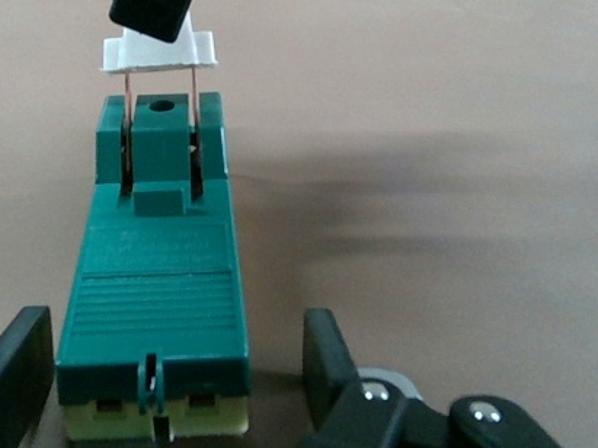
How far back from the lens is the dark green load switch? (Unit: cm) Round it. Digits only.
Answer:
14
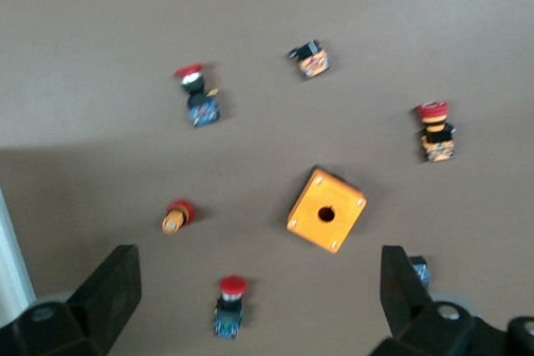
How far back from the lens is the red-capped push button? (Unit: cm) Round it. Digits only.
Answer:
57
